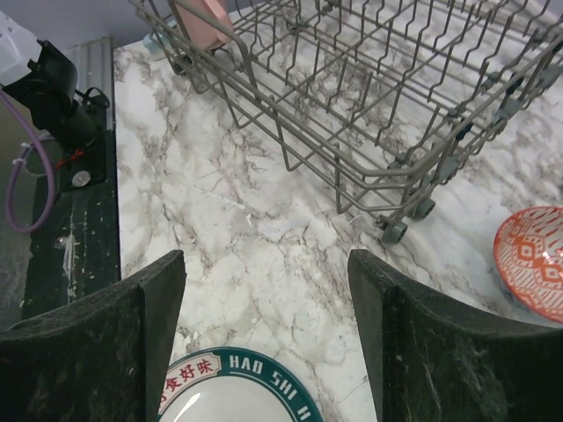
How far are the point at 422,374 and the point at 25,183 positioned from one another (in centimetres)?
64.3

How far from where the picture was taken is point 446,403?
6.9 cm

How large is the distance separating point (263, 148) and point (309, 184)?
0.311 ft

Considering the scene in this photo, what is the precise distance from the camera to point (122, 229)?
47.1cm

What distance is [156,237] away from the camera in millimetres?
457

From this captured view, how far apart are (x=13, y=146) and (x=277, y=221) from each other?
49.3 cm

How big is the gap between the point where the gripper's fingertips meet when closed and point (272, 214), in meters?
0.300

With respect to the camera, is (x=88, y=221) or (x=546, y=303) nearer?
(x=546, y=303)

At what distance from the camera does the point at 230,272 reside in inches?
16.42

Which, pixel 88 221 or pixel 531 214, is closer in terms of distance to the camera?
pixel 531 214

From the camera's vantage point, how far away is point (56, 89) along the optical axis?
45.1 centimetres

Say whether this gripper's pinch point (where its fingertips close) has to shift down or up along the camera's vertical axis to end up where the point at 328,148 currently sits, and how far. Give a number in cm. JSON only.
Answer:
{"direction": "up", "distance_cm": 7.2}

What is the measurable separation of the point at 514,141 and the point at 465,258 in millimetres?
188

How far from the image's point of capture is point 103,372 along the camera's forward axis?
0.078 metres

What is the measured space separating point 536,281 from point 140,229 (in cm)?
47.1

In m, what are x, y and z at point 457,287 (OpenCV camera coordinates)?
(0.188, 0.081, 0.370)

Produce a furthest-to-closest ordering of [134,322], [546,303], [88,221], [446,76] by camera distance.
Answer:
[446,76] → [88,221] → [546,303] → [134,322]

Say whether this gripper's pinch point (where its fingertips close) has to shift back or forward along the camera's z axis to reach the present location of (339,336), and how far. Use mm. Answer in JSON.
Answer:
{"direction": "forward", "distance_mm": 214}

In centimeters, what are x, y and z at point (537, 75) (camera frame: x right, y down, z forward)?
(27.3, -14.8, 36.7)

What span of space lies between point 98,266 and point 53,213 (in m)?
0.130

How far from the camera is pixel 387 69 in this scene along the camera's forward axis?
551 millimetres

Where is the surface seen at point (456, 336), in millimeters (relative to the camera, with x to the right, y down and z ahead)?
(31, 22, 61)

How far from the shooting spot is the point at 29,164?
559 millimetres

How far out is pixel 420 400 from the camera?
0.255 ft

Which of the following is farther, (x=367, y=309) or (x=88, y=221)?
(x=88, y=221)

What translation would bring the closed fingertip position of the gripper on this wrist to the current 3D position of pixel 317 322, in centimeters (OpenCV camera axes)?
(4.3, 10.0, 22.5)

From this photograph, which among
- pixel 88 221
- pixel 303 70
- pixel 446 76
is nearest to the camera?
pixel 88 221
